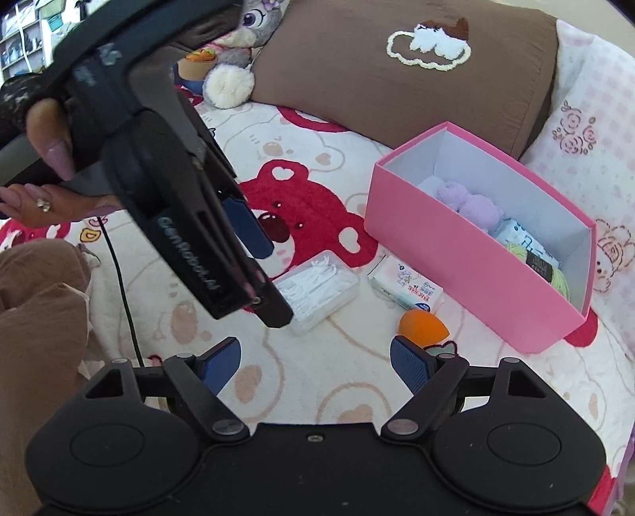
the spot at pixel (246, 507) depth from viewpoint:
0.035 meters
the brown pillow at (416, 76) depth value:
0.377 meters
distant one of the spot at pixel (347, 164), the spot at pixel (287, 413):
the spot at pixel (347, 164)
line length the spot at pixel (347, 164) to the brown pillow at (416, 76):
0.196 meters
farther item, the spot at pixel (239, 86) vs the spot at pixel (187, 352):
the spot at pixel (239, 86)
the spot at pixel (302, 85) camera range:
0.520 meters
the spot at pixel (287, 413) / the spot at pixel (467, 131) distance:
0.442 meters
